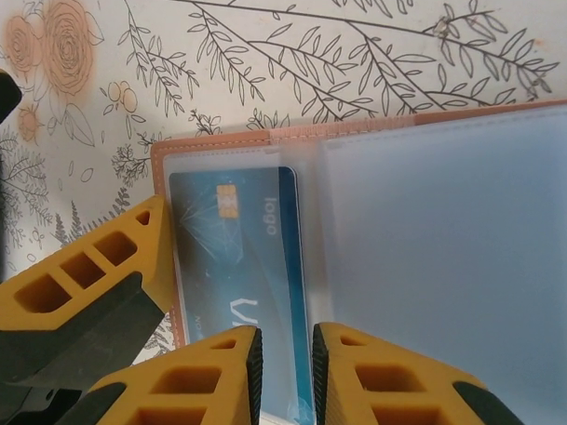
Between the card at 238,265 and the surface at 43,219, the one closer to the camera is the card at 238,265.
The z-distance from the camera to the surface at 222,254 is 12.8 centimeters.
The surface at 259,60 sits 11.4 centimeters from the camera.
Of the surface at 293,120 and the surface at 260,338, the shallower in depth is the surface at 260,338.
